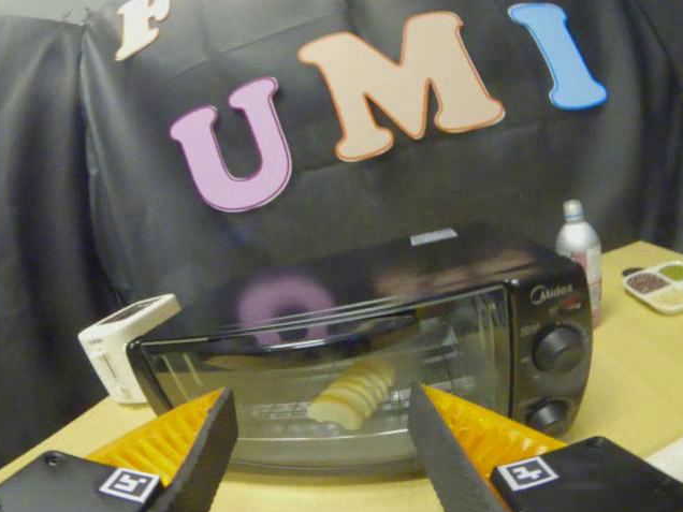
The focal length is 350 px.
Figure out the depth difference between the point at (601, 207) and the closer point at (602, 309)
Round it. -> Roughly 6 in
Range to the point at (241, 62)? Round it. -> Roughly 26 in
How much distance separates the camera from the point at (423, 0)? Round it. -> Roughly 22 in
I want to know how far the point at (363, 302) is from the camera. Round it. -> Roughly 8 in
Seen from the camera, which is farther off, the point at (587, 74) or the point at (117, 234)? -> The point at (117, 234)
